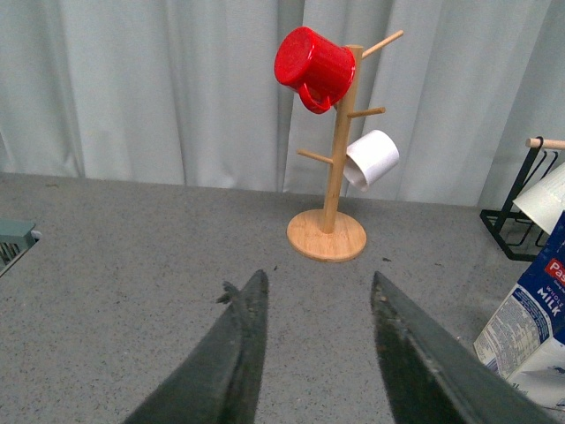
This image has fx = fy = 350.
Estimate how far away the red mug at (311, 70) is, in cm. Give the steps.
Physical size ≈ 9.1 cm
Edges: (277, 52), (347, 89)
Size in the image = √((347 − 277)² + (89 − 52)²) = 79 px
Distance = focal length × physical size ÷ size in the image = 350 × 9.1 ÷ 79 = 40.3 cm
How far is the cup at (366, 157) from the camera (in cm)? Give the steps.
Physical size ≈ 6.3 cm
Edges: (354, 142), (382, 175)
Size in the image = √((382 − 354)² + (175 − 142)²) = 43 px
Distance = focal length × physical size ÷ size in the image = 350 × 6.3 ÷ 43 = 51.3 cm
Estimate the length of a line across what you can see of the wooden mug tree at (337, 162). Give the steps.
Physical size ≈ 29.4 cm
Edges: (320, 260), (358, 46)
Size in the image = √((358 − 320)² + (260 − 46)²) = 217 px
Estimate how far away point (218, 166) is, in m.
0.69
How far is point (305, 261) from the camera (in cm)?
53.9
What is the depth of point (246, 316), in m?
0.08
